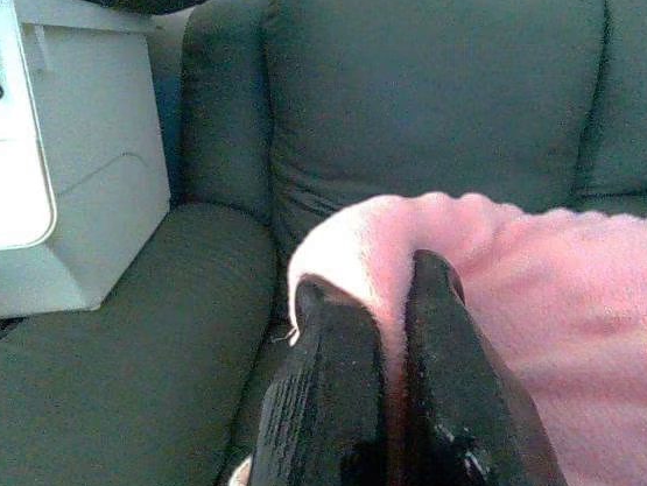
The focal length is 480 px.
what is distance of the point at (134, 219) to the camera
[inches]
around 24 inches
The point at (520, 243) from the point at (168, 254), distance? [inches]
around 23 inches
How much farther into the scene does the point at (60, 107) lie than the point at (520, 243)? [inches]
around 12 inches
